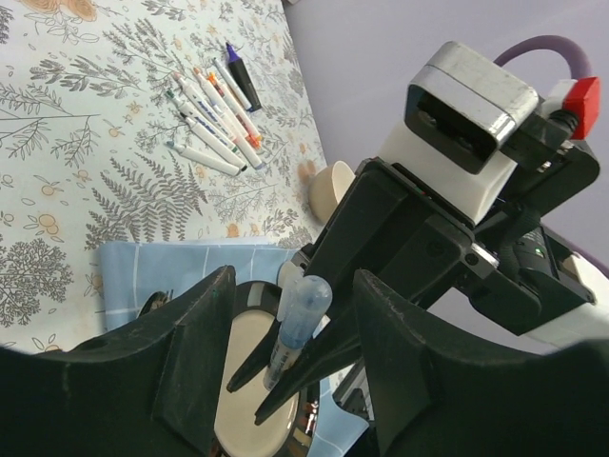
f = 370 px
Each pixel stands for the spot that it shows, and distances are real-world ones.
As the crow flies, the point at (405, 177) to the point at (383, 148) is 20 mm.
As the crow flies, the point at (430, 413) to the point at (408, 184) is 122 mm.
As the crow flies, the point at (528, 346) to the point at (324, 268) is 676 mm.
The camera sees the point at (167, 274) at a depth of 350 mm.
